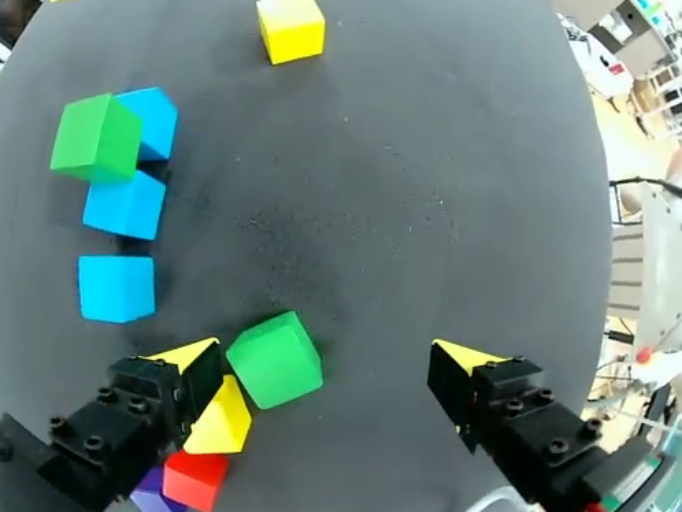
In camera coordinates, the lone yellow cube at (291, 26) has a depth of 10.7 centimeters.
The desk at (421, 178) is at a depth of 14.4 centimeters.
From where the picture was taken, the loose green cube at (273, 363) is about 10.5 centimeters away.
